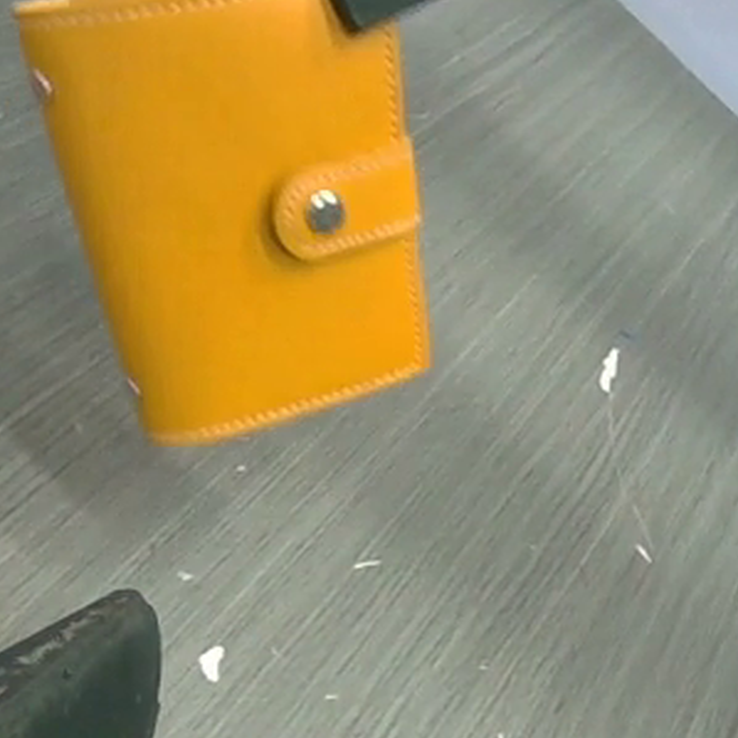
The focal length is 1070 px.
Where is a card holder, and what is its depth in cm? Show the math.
Position in the image: (223, 102)
Endpoints: (80, 233), (409, 143)
Span in the image = sqrt((409 - 80)^2 + (233 - 143)^2) = 341 px
True span: about 7.7 cm
Distance = focal length * true span / span in the image = 1070 * 7.7 / 341 = 24.2 cm
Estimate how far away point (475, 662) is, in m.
0.353
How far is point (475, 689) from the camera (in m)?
0.348
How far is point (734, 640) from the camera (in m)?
0.425
